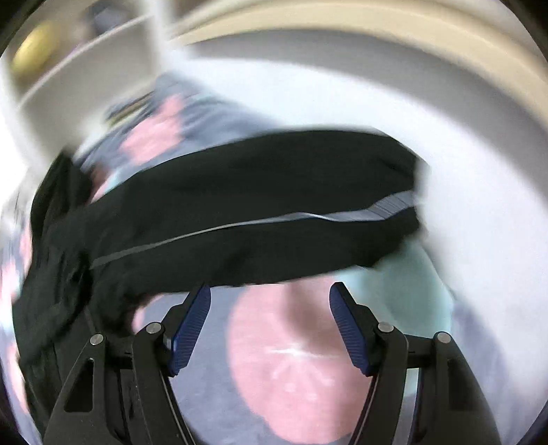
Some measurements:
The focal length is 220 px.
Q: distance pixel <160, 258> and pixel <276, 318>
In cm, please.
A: 17.7 centimeters.
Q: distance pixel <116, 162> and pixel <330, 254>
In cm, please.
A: 63.0 centimeters.
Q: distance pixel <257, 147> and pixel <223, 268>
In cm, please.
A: 15.5 centimeters.
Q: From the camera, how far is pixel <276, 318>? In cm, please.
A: 23.3 centimeters.
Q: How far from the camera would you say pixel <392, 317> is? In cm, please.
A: 18.9 centimeters.
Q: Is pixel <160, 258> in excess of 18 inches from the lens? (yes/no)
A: No.
